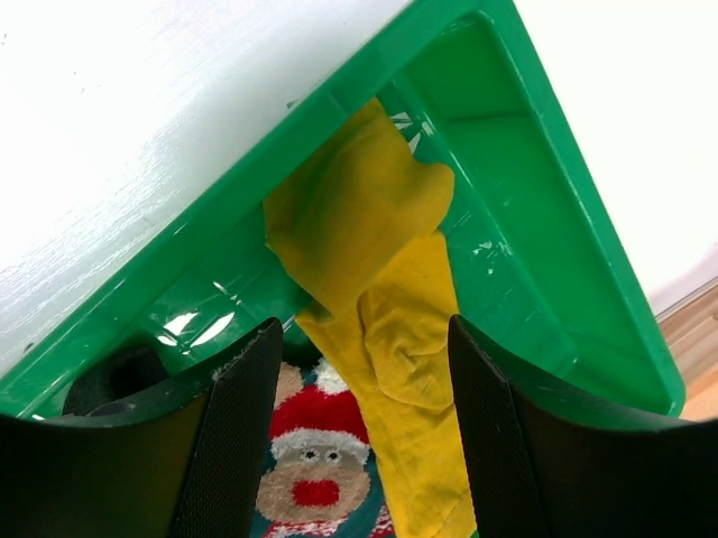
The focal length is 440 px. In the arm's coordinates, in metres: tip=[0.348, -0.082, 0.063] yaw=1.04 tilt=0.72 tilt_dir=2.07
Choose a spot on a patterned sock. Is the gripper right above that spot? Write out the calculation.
Patterned sock: at (314, 460)
Where the gripper would land: (348, 315)
Gap right in the picture ≈ -0.009 m
Gap up in the picture ≈ -0.076 m
Picture right, in the arm's axes = (cos(yaw), sin(yaw)) = (cos(1.04), sin(1.04)) = (0.506, 0.862)
Picture up, in the arm's axes = (-sin(yaw), cos(yaw)) = (-0.862, 0.506)
Move = gap right × picture right + gap up × picture up = -0.009 × (0.506, 0.862) + (-0.076) × (-0.862, 0.506) = (0.061, -0.046) m
Goal = tip + move = (0.348, -0.082) + (0.061, -0.046) = (0.409, -0.128) m
Length of the move = √(0.061² + (-0.046)²) = 0.076 m
Lined up (within 0.02 m)? 0.076 ≥ 0.02, so no
